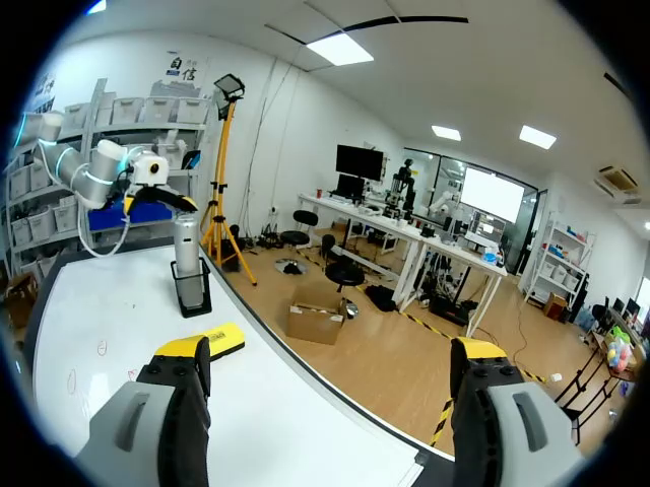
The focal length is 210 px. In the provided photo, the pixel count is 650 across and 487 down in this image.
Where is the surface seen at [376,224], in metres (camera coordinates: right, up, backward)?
(0.422, 0.217, -1.937)

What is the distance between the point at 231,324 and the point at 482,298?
217.6 centimetres

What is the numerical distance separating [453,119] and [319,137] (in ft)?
8.108

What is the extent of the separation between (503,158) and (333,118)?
399.4 centimetres

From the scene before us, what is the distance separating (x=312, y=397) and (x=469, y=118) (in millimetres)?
4093

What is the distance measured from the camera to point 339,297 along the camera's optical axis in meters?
1.547

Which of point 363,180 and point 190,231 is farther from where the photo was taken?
point 363,180

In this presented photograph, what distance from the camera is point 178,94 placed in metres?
1.157

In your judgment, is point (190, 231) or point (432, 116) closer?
point (190, 231)

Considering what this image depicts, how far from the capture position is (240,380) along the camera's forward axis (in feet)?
0.873

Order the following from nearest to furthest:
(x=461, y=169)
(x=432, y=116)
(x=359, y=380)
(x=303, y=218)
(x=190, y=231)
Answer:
1. (x=190, y=231)
2. (x=359, y=380)
3. (x=303, y=218)
4. (x=432, y=116)
5. (x=461, y=169)

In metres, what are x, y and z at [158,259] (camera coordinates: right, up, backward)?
(-0.534, -0.034, -0.510)

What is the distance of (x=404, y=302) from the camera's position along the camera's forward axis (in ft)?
6.307

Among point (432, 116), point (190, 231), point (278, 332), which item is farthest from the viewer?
point (432, 116)

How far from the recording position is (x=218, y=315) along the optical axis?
15.43 inches

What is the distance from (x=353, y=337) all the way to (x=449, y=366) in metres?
0.798

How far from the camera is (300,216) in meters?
2.311

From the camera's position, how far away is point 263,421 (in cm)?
21.1

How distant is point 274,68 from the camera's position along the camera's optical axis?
2.073 metres

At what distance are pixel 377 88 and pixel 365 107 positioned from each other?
0.961m

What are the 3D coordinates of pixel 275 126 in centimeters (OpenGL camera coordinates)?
(-74.8, 167.1, -252.6)

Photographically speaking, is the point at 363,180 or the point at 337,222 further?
the point at 337,222

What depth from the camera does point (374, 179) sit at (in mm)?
2285
